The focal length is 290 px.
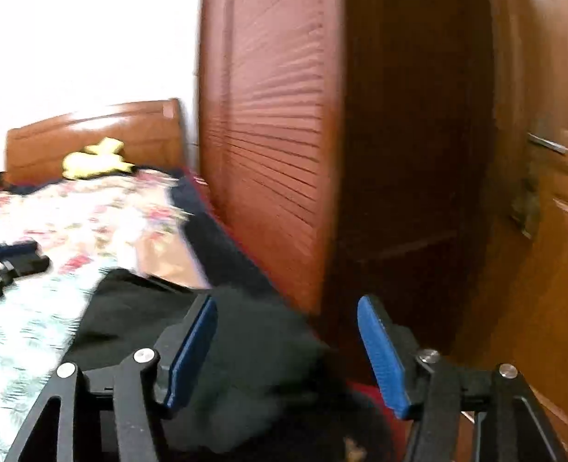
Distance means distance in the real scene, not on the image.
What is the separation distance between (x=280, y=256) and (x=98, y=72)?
1838 millimetres

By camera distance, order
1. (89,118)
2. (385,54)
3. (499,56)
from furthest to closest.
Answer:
(89,118), (499,56), (385,54)

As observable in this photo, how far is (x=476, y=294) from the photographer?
0.782 meters

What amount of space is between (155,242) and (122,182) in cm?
92.2

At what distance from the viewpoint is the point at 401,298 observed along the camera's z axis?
627 mm

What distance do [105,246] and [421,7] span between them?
1.013 m

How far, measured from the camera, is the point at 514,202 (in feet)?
1.976

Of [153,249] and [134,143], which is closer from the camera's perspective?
[153,249]

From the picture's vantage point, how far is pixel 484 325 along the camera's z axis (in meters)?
0.753

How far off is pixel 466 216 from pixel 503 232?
177 millimetres

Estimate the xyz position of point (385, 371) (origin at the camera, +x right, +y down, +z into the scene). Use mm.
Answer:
(31, 43, 77)

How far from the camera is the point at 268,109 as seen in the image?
0.597 metres

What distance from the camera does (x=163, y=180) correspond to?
4.902 ft

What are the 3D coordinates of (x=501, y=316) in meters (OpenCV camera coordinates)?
(0.696, 0.275, 0.689)

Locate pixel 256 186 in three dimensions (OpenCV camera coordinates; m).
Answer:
(-0.074, -0.118, 0.746)

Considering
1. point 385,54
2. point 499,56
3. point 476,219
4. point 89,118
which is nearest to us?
point 385,54

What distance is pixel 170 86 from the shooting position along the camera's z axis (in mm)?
1669

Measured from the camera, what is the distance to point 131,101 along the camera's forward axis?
5.228ft

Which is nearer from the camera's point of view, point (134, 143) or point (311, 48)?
point (311, 48)

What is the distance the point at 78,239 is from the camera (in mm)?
830

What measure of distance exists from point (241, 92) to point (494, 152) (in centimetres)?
73.2

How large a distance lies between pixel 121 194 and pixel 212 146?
1.838 ft

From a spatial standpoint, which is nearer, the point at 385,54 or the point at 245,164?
the point at 385,54
